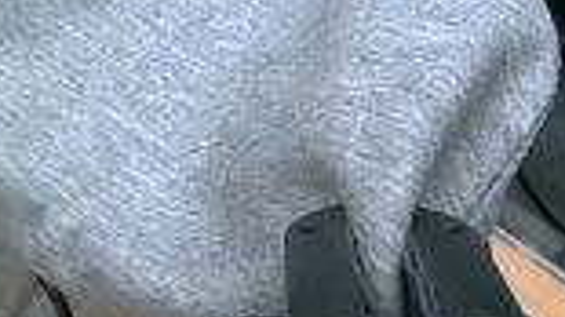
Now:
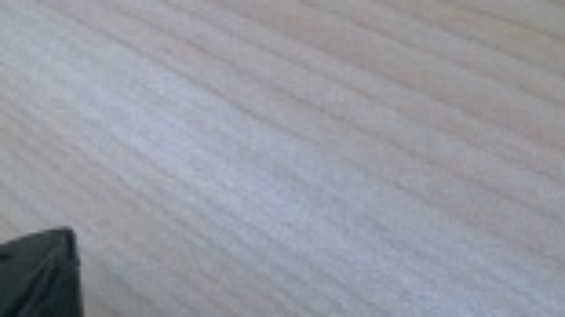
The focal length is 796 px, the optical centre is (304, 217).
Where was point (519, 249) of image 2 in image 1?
out of view
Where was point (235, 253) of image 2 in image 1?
out of view
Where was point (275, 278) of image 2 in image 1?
out of view
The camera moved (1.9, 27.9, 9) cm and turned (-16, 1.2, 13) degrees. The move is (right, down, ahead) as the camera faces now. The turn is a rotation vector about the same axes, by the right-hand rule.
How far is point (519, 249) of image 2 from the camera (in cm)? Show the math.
In image 1: out of view, so can't triangulate
Depth ≈ 11.3 cm
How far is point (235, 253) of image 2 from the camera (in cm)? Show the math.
In image 1: out of view, so can't triangulate
Depth ≈ 11.4 cm
